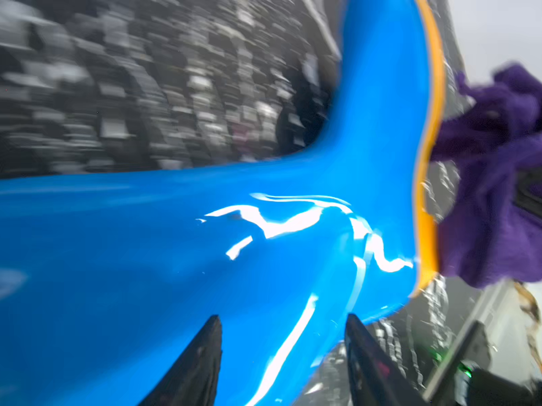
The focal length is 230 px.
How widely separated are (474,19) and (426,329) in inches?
19.99

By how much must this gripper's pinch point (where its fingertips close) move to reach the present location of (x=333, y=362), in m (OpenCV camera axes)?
(0.048, 0.080, 0.099)

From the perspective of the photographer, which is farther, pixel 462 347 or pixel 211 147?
pixel 462 347

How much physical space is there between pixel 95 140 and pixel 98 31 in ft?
0.188

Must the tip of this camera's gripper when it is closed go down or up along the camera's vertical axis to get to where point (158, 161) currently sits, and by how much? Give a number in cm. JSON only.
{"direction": "up", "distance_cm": 7.2}

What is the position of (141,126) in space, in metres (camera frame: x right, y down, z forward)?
(-0.075, -0.042, 0.136)

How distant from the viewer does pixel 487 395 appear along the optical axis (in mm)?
260

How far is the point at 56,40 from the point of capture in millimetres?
120

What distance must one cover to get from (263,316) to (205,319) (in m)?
0.034

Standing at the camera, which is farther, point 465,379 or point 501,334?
point 501,334

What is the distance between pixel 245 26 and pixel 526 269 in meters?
0.258

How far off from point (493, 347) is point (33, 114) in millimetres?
605

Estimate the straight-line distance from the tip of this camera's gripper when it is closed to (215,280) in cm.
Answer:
5.4

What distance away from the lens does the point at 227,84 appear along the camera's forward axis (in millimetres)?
163

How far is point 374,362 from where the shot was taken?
6.7 centimetres

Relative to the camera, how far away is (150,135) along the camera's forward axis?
0.138m

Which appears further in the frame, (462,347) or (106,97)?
(462,347)

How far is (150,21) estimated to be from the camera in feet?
0.464

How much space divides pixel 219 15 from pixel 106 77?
0.088m

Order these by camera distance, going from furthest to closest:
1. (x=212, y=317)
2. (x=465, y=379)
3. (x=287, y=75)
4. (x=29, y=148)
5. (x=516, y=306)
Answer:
(x=516, y=306) → (x=465, y=379) → (x=287, y=75) → (x=29, y=148) → (x=212, y=317)

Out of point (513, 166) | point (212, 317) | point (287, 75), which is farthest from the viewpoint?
point (287, 75)

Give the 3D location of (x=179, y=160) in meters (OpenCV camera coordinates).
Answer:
(-0.057, -0.025, 0.145)

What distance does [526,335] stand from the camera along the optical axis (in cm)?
43.9

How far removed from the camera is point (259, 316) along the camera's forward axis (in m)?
0.140

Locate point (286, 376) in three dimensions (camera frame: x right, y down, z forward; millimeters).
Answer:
(11, 105, 148)

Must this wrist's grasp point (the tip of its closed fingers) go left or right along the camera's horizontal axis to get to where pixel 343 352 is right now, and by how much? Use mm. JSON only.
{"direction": "right", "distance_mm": 59}

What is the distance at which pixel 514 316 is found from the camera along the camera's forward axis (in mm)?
419
